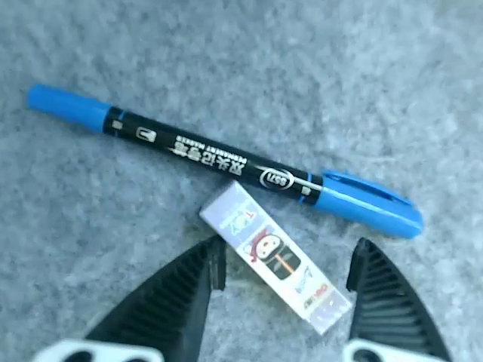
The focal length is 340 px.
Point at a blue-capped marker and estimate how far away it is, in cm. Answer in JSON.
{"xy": [219, 162], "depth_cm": 11.8}
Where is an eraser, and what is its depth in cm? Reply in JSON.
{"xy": [275, 257], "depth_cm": 11.6}
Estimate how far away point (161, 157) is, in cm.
12.5
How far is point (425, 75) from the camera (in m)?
0.13
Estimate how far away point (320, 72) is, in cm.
12.7
